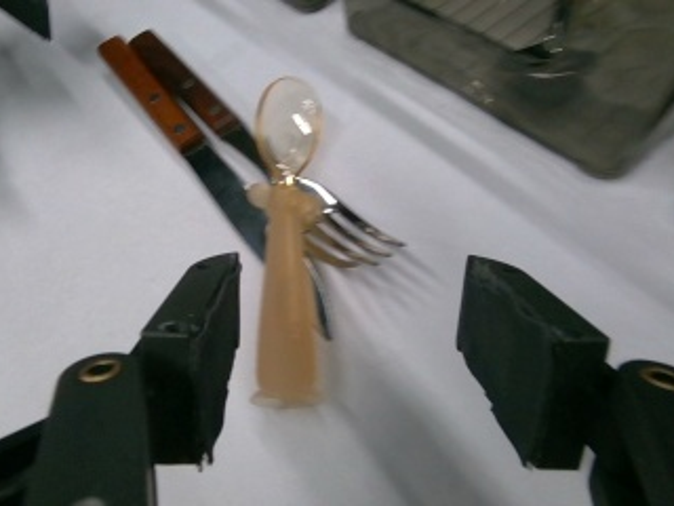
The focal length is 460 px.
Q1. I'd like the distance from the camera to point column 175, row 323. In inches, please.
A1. about 2.8 inches

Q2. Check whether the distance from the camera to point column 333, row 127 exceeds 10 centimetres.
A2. yep

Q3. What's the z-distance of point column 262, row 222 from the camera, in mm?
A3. about 176 millimetres

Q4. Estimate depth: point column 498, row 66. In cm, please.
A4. about 17.3 centimetres

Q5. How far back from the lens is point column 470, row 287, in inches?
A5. about 3.8 inches

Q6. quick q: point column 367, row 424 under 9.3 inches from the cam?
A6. yep

